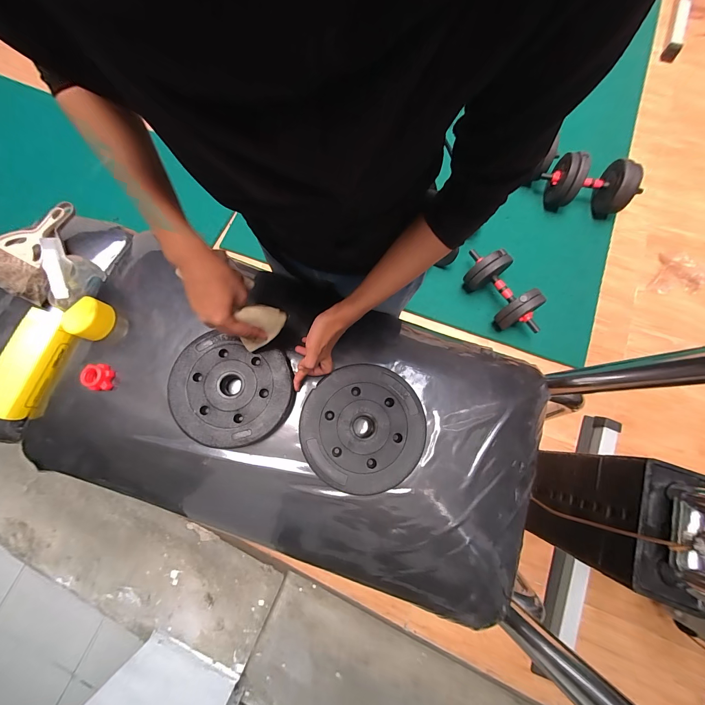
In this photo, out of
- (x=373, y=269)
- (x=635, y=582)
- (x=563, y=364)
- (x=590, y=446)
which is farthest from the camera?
(x=563, y=364)

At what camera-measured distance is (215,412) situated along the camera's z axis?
0.471m

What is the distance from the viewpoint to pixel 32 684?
1.139m

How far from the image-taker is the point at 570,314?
1270 mm

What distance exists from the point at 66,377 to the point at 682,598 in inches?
41.26

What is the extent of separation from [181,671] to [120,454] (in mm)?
814

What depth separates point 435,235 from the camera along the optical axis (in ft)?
1.167

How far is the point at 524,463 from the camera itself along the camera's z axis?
21.29 inches

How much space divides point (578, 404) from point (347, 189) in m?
0.682

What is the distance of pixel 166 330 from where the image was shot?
1.708ft

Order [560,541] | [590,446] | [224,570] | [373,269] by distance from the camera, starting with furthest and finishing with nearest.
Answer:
[590,446] > [224,570] > [560,541] > [373,269]

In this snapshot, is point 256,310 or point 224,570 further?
point 224,570

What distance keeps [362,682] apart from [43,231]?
4.499 feet

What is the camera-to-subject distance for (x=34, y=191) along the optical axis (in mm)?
1523

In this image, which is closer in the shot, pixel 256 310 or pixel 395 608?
pixel 256 310

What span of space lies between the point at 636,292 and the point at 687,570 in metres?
1.187

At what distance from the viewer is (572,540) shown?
2.041 ft

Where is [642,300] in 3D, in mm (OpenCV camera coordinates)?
(1158, -207, 1243)

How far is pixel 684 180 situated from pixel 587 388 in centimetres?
155.9

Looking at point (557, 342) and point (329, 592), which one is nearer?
point (329, 592)

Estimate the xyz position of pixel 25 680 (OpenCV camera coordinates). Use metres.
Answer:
(-1.198, 1.202, 1.139)

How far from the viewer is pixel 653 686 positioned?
90.9cm

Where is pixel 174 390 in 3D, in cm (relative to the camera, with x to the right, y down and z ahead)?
(-26.9, 5.7, 47.1)
